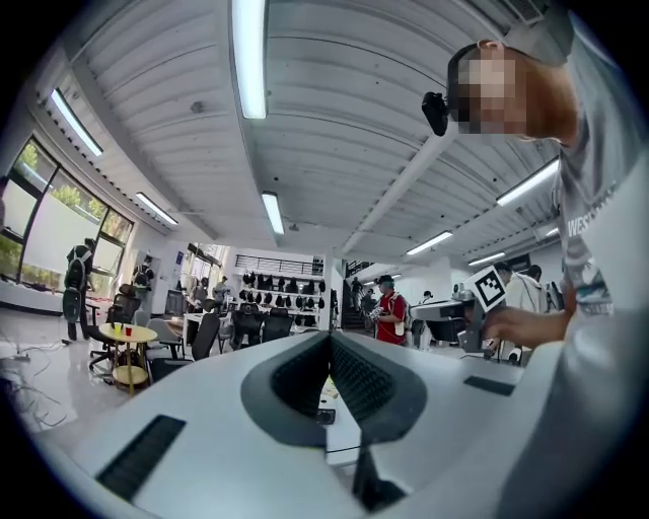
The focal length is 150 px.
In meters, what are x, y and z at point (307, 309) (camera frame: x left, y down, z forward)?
(0.425, 1.216, 3.498)

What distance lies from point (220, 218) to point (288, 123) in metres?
2.804

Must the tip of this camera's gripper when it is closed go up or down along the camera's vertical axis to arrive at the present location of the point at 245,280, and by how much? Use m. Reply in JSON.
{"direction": "down", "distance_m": 0.463}

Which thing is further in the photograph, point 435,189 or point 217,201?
point 217,201

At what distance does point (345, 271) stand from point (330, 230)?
249.5cm

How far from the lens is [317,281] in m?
3.751

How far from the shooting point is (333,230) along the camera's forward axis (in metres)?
3.523

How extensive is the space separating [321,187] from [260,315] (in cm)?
227.7

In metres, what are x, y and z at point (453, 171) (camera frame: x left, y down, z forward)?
(-1.719, -1.166, 1.536)

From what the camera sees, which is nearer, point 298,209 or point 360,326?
point 298,209

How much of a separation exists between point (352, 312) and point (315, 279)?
7.901 feet

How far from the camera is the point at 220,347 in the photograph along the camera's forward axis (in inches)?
87.83

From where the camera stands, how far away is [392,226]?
10.158 ft

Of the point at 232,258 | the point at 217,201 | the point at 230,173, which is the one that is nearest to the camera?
the point at 230,173

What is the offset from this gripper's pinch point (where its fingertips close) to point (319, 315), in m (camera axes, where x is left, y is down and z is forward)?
(0.155, 1.402, 3.621)

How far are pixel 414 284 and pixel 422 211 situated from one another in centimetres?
344.2

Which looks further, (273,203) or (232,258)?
(232,258)

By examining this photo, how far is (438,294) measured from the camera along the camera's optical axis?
4162mm

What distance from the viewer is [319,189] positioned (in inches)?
88.00

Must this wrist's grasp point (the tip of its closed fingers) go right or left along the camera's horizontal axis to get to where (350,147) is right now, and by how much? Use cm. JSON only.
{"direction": "right", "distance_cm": 27.4}

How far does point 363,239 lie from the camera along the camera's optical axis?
379.5 centimetres

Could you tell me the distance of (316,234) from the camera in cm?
379.1

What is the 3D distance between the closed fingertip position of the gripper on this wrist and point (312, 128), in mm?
1862

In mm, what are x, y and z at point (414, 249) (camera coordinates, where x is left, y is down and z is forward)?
(-1945, -187, 3095)

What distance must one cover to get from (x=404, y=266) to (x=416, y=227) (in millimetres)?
1933

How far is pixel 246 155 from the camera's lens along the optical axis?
4.449 ft

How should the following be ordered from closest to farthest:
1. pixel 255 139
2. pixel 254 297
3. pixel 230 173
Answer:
pixel 255 139 < pixel 230 173 < pixel 254 297
